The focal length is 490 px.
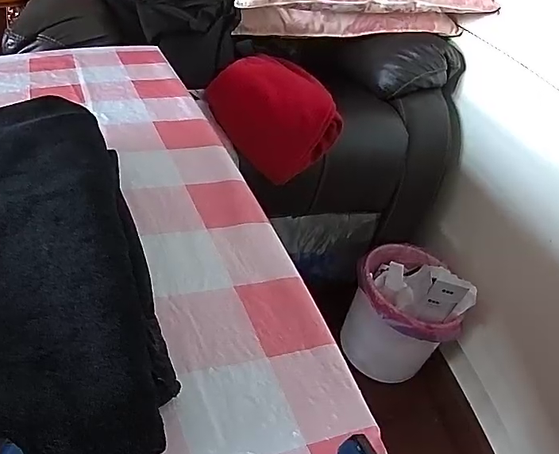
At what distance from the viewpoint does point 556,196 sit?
817 millimetres

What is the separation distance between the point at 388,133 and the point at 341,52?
8.84 inches

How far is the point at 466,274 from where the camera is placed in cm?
104.0

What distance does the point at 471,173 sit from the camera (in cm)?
102.1

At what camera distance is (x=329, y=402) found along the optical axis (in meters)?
0.251

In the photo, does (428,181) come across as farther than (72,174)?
Yes

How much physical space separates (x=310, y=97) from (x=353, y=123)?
148mm

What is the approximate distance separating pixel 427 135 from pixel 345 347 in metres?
0.489

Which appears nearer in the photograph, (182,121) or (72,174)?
(72,174)

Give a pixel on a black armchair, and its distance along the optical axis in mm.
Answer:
(403, 128), 952 mm

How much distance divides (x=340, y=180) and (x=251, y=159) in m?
0.206

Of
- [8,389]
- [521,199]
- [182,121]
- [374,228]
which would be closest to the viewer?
[8,389]

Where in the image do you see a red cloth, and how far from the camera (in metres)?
(276,112), 0.752 metres

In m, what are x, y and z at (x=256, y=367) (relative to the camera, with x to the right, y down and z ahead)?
(-0.011, 0.075, 0.256)

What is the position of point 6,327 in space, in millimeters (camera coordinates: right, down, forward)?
(-114, 39, 179)

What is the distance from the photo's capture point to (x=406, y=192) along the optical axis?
1013 millimetres

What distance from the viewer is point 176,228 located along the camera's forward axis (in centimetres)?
33.4

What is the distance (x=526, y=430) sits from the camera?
0.848 meters

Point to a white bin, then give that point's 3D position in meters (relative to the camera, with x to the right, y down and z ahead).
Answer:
[395, 326], at (0.227, 0.182, 0.913)

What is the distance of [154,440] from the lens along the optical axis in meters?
0.160
